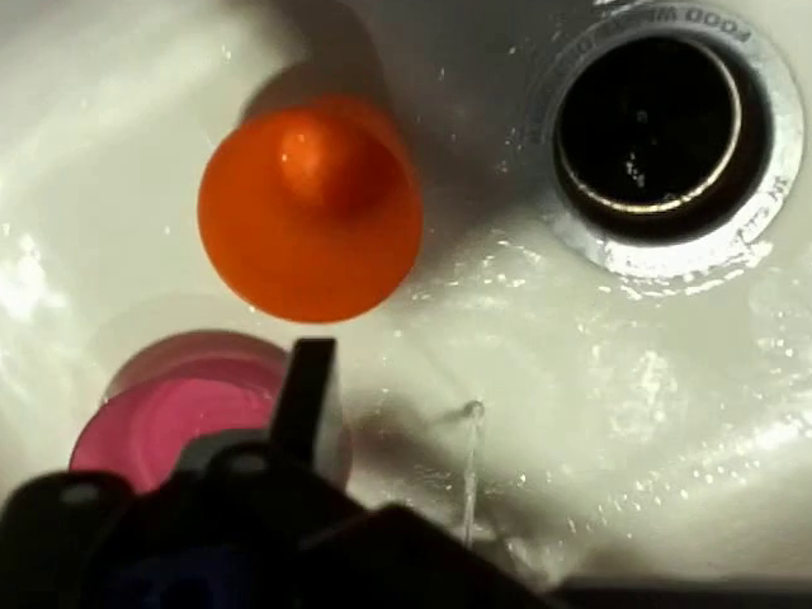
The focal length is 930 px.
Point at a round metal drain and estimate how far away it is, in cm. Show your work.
Position in the image: (665, 113)
Edges: (580, 253), (747, 26)
Apparent span = √((747 - 580)² + (253 - 26)²) = 282 px
Real span ≈ 11.2 cm
Distance = focal length × real span / apparent span = 930 × 11.2 / 282 = 36.9 cm
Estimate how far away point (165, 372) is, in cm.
41.5
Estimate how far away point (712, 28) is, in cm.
36.7
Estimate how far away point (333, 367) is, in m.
0.153
